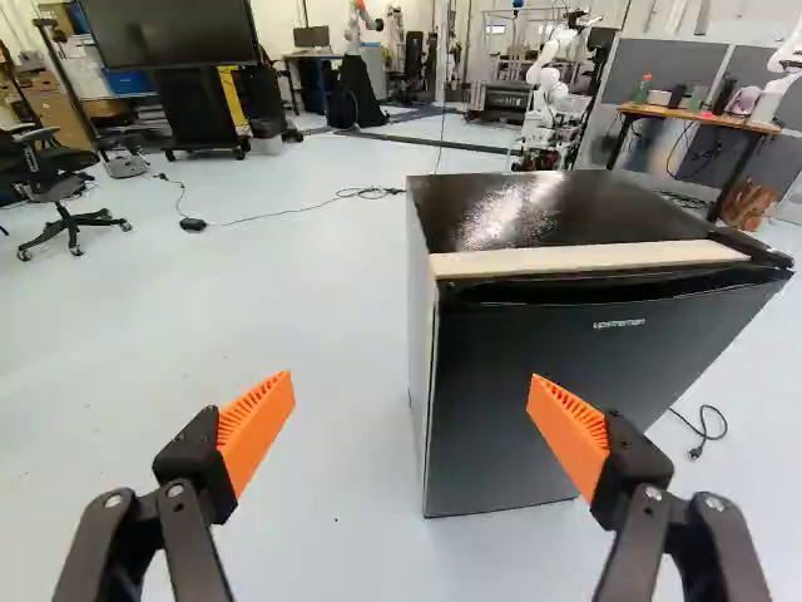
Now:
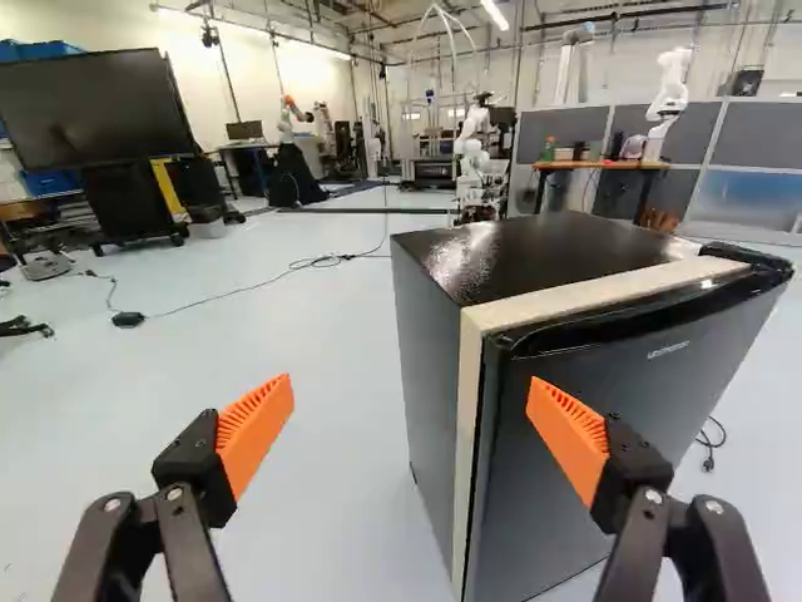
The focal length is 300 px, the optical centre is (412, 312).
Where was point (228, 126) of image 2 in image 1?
[296, 30]
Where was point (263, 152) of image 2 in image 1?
[328, 63]
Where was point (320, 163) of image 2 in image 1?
[384, 81]
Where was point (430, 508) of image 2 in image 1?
[415, 426]
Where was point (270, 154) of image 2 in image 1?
[334, 67]
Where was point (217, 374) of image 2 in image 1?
[261, 285]
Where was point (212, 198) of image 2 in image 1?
[273, 112]
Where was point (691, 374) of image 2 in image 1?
[649, 352]
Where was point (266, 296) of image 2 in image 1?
[311, 220]
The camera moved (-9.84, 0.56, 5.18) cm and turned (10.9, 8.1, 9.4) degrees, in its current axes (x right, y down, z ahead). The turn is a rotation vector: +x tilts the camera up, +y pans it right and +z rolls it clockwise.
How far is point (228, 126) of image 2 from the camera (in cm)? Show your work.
In image 1: (296, 30)
Lens distortion: small
With the camera's turn undone = (296, 30) rotated by (-10.9, -8.1, -9.4) degrees = (227, 130)
Disparity in y = 130 - 126 = 4 px, too small to triangulate
Depth ~ 599.1 cm
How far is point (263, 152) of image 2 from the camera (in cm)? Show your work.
In image 1: (328, 63)
Lens distortion: small
With the camera's turn undone = (328, 63) rotated by (-10.9, -8.1, -9.4) degrees = (261, 155)
Disparity in y = 155 - 152 = 3 px, too small to triangulate
Depth ~ 614.9 cm
